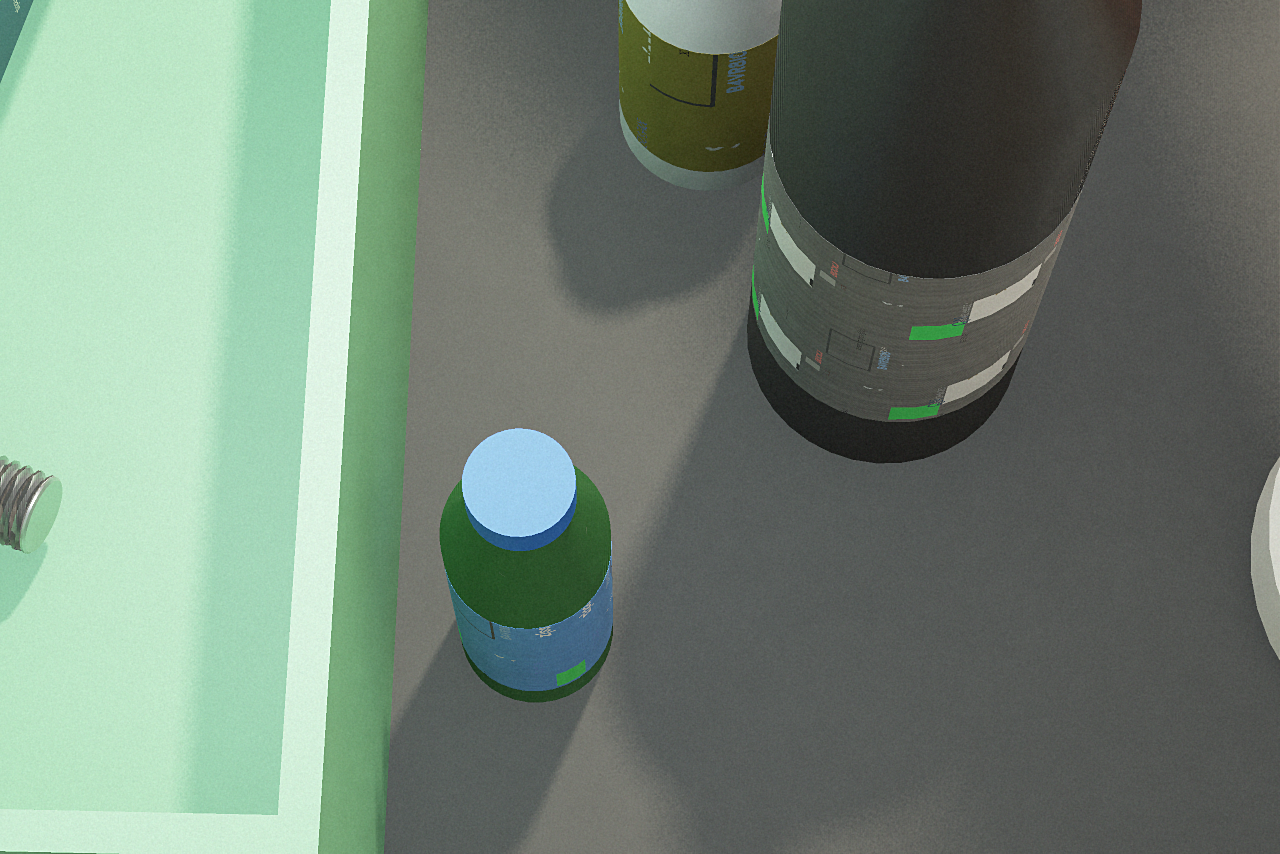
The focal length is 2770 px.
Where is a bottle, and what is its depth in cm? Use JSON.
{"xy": [529, 567], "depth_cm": 74.7}
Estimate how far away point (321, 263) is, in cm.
72.4
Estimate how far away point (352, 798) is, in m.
0.750
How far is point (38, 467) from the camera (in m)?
0.882
